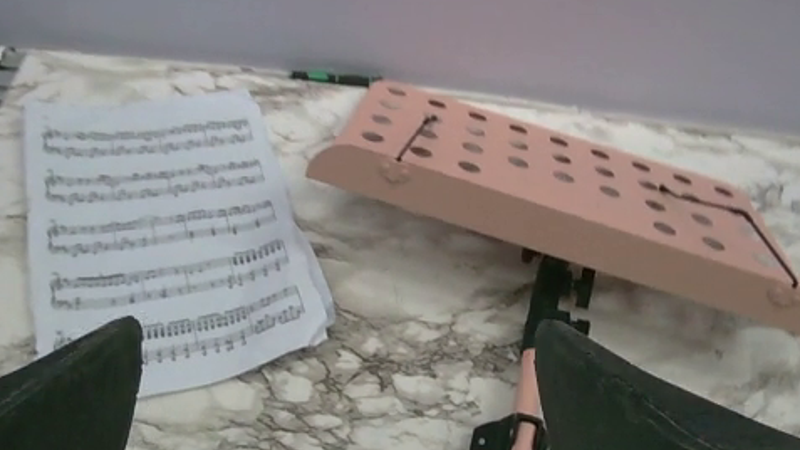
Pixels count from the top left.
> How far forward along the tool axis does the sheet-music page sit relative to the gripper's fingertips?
approx. 11.3 inches
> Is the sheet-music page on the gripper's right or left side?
left
